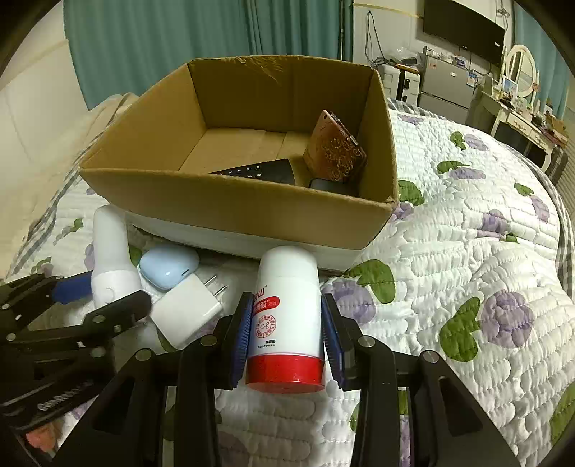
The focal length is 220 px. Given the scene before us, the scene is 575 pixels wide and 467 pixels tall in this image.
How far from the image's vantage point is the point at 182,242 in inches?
6.54

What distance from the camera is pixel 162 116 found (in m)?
0.181

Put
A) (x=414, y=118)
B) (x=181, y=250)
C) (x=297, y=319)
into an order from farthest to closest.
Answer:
(x=414, y=118)
(x=181, y=250)
(x=297, y=319)

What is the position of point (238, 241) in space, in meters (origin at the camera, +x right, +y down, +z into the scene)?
(-0.031, 0.000, 0.140)

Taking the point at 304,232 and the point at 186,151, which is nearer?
the point at 304,232

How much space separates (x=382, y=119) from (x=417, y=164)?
5.05 inches

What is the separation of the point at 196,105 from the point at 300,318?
0.278 meters

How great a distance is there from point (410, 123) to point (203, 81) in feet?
0.960

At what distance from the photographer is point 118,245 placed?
13.2 centimetres

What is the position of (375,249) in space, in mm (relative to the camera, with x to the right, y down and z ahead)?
(69, 6, 164)

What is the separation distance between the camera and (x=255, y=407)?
10.8 centimetres

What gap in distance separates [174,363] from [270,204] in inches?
3.10

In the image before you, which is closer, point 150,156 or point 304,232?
point 304,232

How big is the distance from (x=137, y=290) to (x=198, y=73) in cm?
24.2

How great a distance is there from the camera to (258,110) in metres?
0.236

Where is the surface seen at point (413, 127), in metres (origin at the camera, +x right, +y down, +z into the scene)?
(0.187, -0.168, 0.256)

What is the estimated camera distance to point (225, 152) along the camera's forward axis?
0.245 meters

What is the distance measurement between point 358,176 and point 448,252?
9.7 centimetres

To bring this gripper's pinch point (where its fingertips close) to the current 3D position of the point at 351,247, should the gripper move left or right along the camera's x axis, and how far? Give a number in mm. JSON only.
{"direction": "right", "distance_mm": 35}

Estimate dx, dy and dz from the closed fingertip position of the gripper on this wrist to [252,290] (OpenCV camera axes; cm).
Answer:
(-2.8, 0.2, 4.3)

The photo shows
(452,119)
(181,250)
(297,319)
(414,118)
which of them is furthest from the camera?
(452,119)

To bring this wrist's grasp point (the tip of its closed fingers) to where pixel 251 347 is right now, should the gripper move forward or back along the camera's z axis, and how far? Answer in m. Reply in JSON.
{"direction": "back", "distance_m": 0.045}

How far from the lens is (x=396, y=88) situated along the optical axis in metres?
1.063

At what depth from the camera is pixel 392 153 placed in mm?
101

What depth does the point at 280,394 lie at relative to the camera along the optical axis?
114mm

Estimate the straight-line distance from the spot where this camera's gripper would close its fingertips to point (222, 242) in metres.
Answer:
0.060
